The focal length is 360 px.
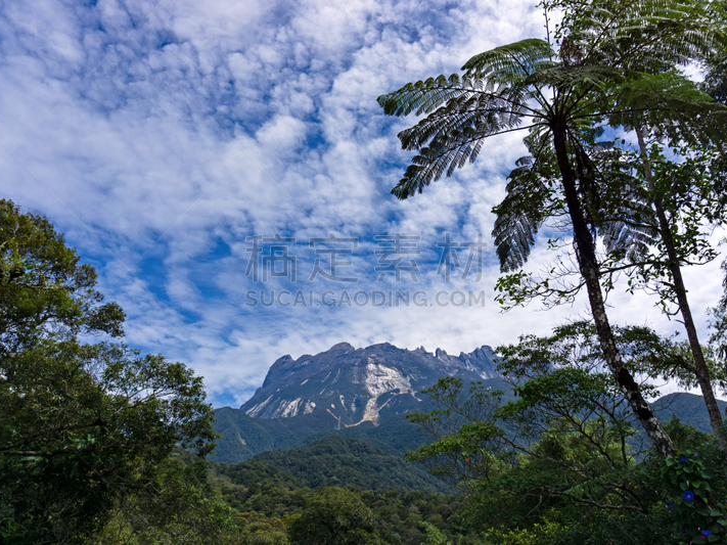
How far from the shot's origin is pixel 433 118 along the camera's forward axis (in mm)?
5927

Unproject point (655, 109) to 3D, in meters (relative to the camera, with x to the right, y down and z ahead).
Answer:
(3.87, -2.15, 4.73)

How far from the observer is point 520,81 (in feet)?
16.6

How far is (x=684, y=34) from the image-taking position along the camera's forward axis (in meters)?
5.27

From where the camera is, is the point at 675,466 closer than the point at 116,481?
Yes

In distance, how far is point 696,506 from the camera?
3364mm

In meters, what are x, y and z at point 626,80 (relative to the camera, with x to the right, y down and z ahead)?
(3.57, -2.61, 4.85)

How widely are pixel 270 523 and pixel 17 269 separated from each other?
4124 cm

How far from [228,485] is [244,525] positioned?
27313 mm

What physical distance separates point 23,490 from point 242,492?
54776 mm

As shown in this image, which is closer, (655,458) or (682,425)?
(655,458)

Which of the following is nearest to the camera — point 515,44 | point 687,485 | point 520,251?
point 687,485

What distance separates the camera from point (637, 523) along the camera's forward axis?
445cm

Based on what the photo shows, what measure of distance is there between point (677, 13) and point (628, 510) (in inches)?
280

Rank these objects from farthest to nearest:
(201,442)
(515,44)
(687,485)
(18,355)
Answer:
1. (201,442)
2. (18,355)
3. (515,44)
4. (687,485)

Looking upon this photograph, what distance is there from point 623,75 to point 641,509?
5.77 metres

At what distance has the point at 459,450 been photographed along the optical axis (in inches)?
433

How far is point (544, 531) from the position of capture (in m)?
7.97

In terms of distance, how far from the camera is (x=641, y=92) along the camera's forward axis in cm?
441

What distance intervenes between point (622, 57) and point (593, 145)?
1.82m

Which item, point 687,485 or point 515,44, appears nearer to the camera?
point 687,485

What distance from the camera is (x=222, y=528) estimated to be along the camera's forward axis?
53.1ft

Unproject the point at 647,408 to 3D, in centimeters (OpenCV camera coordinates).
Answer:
(372, 177, 467)
